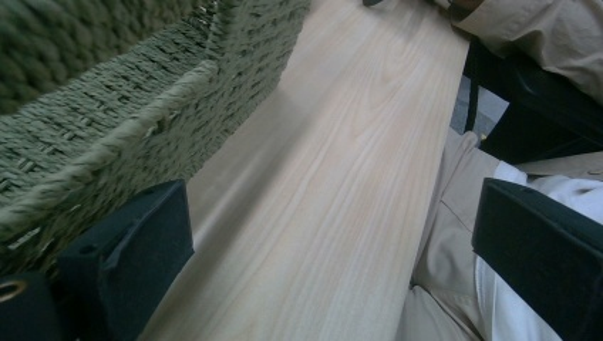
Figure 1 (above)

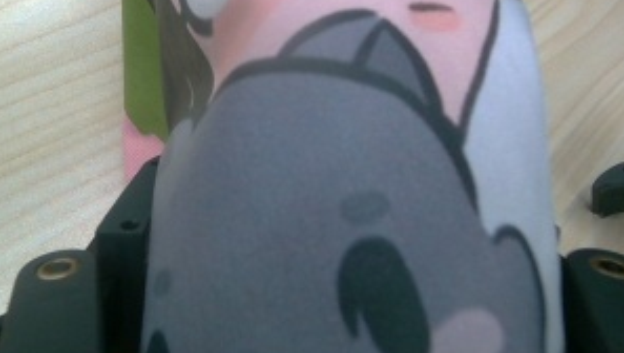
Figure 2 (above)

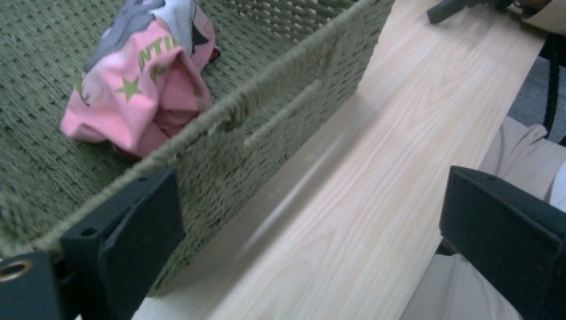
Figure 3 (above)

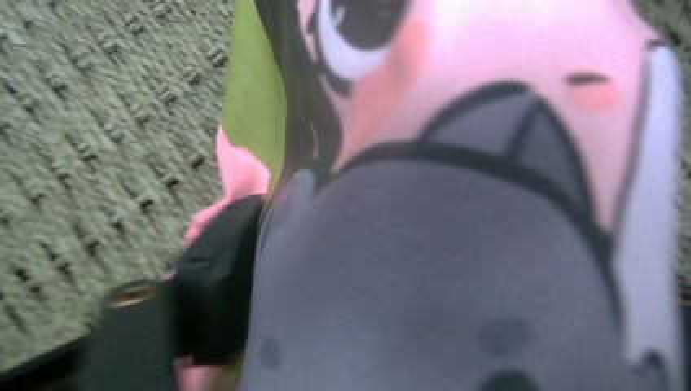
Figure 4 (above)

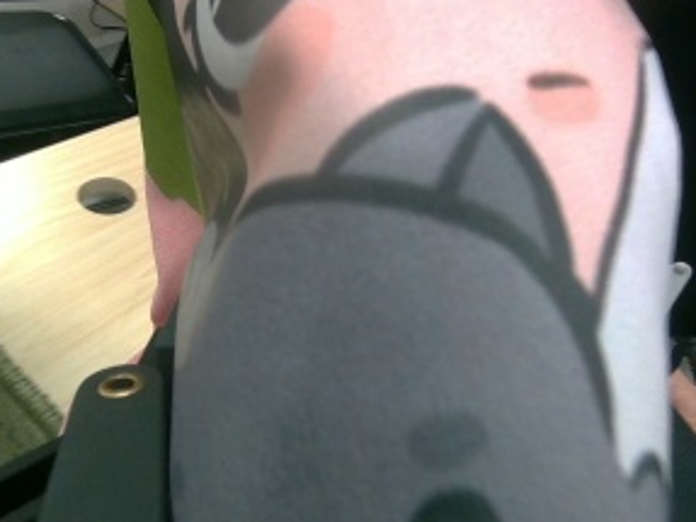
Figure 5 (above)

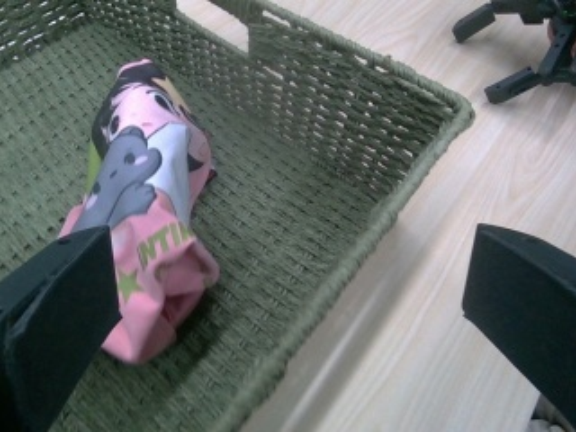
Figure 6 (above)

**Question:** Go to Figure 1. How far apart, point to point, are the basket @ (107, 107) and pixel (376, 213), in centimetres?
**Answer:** 16.7 cm

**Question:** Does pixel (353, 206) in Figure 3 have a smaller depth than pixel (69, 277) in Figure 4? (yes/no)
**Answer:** No

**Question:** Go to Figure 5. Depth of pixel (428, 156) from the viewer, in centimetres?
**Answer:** 5.2 cm

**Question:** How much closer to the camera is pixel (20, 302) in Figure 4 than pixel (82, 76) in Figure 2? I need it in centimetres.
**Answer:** 3.2 cm

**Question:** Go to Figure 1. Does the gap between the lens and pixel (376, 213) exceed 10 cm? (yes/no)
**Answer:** Yes

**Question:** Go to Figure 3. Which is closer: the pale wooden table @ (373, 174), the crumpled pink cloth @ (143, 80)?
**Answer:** The crumpled pink cloth

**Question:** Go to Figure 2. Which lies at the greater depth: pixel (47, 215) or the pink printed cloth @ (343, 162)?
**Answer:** Pixel (47, 215)

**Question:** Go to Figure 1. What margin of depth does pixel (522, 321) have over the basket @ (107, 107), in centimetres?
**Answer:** 9.2 cm

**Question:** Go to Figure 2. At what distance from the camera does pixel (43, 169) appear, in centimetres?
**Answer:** 12.0 cm

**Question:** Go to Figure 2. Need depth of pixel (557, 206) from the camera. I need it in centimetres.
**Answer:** 17.6 cm

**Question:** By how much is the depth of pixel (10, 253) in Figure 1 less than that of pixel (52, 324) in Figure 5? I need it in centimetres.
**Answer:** 27.1 cm

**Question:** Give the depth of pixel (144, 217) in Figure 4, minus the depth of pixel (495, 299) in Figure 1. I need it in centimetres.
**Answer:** -16.3 cm

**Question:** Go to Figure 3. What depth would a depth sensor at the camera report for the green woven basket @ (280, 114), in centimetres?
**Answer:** 18.3 cm

